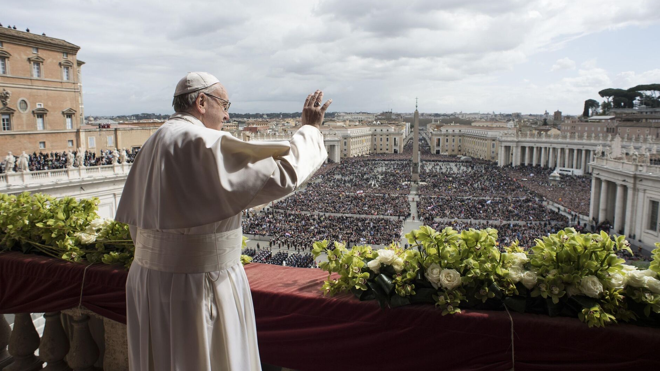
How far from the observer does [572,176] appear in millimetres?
49656

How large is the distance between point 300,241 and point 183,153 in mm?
20264

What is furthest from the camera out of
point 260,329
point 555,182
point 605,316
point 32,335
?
point 555,182

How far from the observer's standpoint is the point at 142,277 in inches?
81.6

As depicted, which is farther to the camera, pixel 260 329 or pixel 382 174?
pixel 382 174

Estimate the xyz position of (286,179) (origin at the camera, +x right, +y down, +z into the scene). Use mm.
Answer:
(-177, -25, 1776)

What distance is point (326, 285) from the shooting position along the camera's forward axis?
249cm

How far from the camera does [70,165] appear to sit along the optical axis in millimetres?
16340

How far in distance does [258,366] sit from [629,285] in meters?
1.82

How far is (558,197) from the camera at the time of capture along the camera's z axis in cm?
3582

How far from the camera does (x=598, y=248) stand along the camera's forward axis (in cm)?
211

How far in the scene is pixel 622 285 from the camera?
203 cm

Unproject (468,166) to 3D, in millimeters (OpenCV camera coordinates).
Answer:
(21478, -2949, 67727)

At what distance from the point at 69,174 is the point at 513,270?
57.0ft

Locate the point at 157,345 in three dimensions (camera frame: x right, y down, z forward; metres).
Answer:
(-0.80, 0.74, 2.01)

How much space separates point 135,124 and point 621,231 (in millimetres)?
35283

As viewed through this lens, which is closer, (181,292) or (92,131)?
(181,292)

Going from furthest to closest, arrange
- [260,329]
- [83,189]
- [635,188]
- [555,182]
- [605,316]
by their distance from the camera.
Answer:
[555,182], [635,188], [83,189], [260,329], [605,316]

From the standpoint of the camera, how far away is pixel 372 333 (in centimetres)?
234

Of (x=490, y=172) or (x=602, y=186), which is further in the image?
(x=490, y=172)

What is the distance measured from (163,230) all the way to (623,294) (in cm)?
219

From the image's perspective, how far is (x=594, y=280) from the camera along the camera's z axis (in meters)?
2.04

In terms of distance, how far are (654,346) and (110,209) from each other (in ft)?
59.4
